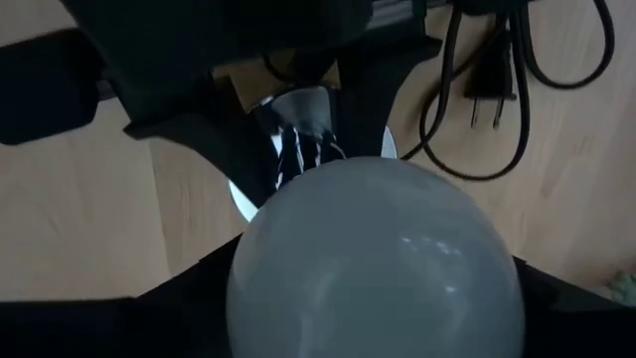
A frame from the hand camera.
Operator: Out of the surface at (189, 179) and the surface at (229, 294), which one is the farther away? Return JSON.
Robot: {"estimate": "surface at (189, 179)"}
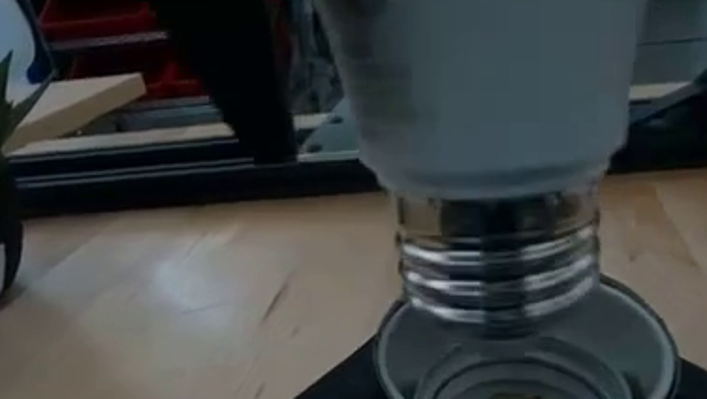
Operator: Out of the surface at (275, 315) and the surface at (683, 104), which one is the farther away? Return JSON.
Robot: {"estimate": "surface at (683, 104)"}
